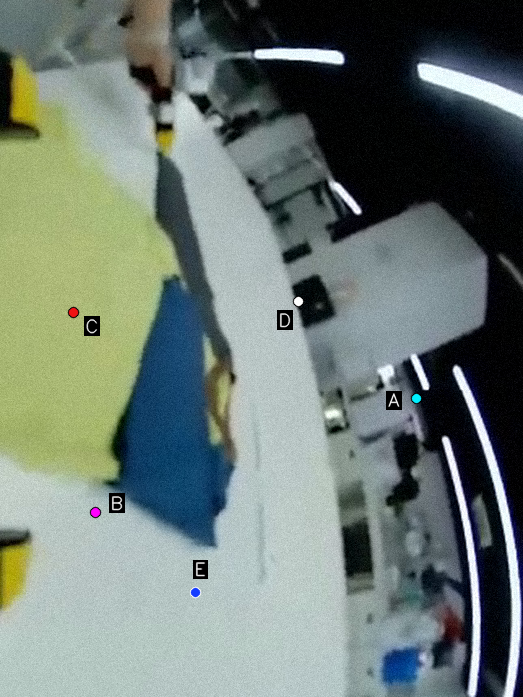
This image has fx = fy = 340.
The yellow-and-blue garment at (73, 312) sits 0.24 metres from the camera.
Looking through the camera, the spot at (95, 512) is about 0.19 metres away.
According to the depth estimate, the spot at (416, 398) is 5.85 metres from the camera.
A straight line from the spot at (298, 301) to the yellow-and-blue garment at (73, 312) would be 2.75 metres long.
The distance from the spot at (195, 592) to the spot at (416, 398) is 6.38 metres.
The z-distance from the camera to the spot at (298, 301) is 2.93 metres.
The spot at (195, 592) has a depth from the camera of 0.26 metres.
